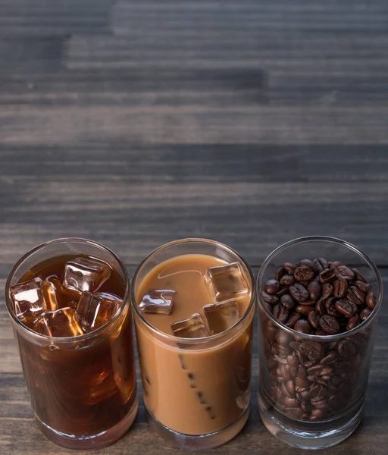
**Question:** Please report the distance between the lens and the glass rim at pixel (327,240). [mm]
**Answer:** 703 mm

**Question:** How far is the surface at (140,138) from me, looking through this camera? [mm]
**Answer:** 885 mm

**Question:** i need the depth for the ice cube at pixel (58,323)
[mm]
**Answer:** 655 mm

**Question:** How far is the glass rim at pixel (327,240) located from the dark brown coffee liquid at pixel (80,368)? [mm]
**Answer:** 162 mm

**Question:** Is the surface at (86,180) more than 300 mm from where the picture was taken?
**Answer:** Yes

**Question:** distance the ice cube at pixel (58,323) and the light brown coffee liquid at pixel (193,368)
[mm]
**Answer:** 77 mm

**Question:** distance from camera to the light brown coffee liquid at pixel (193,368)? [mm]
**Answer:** 656 mm

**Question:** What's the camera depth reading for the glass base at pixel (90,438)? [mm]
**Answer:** 710 mm

